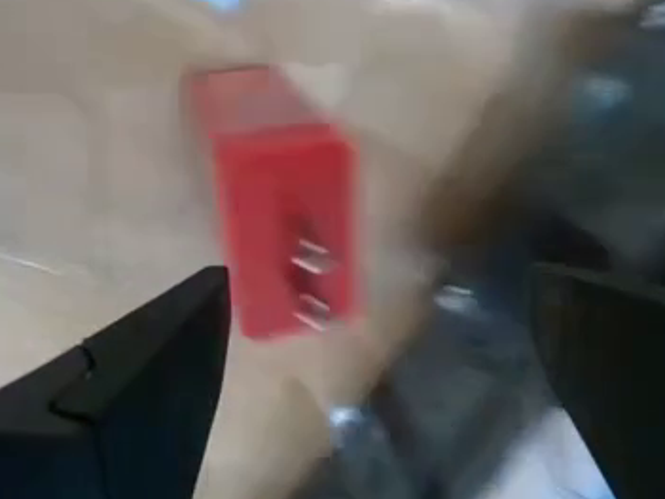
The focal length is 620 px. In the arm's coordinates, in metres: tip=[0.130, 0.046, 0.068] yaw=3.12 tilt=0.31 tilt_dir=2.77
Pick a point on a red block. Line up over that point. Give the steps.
Red block: at (279, 226)
Spot straight below the gripper: (338, 220)
Gap right in the picture ~ -0.013 m
Gap up in the picture ~ 0.001 m
Picture right, in the arm's axes = (cos(yaw), sin(yaw)) = (cos(3.12), sin(3.12)) = (-1.000, 0.022)
Picture up, in the arm's axes = (-sin(yaw), cos(yaw)) = (-0.022, -1.000)
Move = gap right * picture right + gap up * picture up = -0.013 * (-1.000, 0.022) + 0.001 * (-0.022, -1.000) = (0.013, -0.001) m
Target = tip + move = (0.130, 0.046) + (0.013, -0.001) = (0.143, 0.045) m
Distance to move = sqrt(0.013**2 + (-0.001)**2) = 0.013 m
Lined up to begin with (within 0.02 m)? 0.013 < 0.02, so yes
